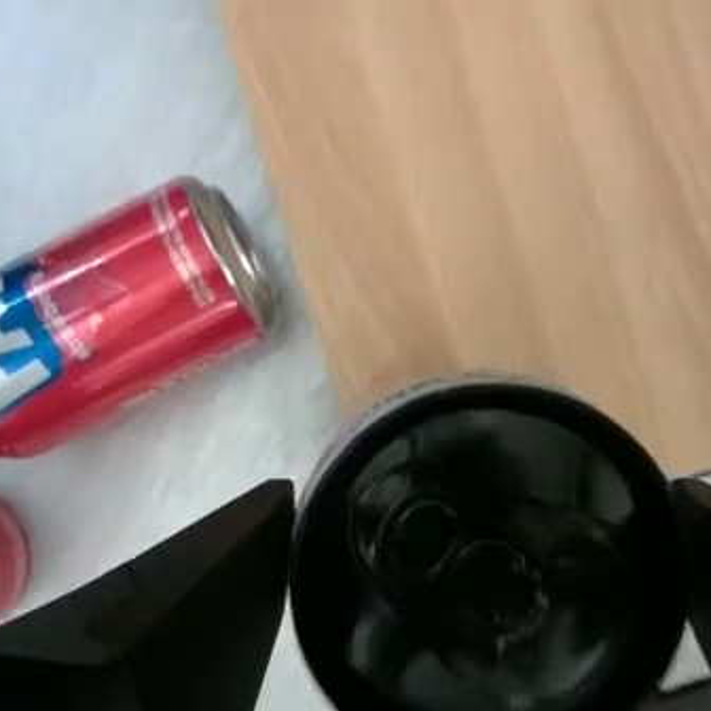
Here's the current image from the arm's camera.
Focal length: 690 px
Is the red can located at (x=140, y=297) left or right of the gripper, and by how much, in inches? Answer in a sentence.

The left/right gap between the gripper fingers and the red can located at (x=140, y=297) measures 3.9 inches left.

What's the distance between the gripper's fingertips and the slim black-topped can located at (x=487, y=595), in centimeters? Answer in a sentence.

The gap between the jaw tips and the slim black-topped can located at (x=487, y=595) is about 1.8 centimeters.

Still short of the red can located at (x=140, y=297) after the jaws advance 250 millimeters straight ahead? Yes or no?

No

